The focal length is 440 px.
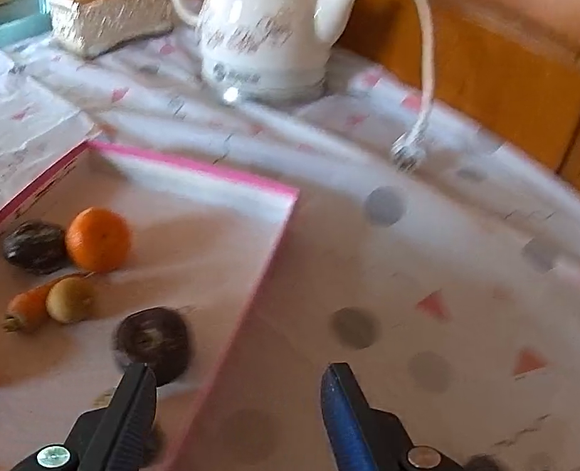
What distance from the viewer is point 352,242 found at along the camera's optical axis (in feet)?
1.043

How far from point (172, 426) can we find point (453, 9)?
46.5 centimetres

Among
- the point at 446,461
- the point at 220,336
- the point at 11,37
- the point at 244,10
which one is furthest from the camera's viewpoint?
the point at 11,37

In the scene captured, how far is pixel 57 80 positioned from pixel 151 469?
1.642 feet

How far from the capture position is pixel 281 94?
0.464 m

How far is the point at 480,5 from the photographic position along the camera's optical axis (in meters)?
0.382

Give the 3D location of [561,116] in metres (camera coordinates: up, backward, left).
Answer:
(0.123, -0.374, -0.281)

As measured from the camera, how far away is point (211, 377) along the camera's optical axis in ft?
0.637

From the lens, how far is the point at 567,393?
0.251 metres

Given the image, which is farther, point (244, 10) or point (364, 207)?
point (244, 10)

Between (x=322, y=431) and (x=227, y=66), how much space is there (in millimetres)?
377

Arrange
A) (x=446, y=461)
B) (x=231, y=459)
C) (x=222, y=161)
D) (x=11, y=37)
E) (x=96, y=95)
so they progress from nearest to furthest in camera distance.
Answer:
(x=446, y=461)
(x=231, y=459)
(x=222, y=161)
(x=96, y=95)
(x=11, y=37)

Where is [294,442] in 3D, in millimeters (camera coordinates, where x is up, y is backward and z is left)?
(-105, -205, -5)

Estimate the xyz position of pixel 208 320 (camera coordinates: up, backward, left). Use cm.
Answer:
(-5.0, -25.0, 4.7)

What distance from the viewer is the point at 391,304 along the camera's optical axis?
0.925ft

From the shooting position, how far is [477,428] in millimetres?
226

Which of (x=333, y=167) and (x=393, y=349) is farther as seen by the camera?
(x=333, y=167)

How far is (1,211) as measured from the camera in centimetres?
25.6

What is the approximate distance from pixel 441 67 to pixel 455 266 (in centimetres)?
25.5

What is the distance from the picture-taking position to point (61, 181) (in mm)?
311

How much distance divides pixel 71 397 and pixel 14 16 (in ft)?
12.460

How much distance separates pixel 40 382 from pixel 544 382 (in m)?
0.320

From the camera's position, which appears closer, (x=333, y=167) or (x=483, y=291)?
(x=483, y=291)
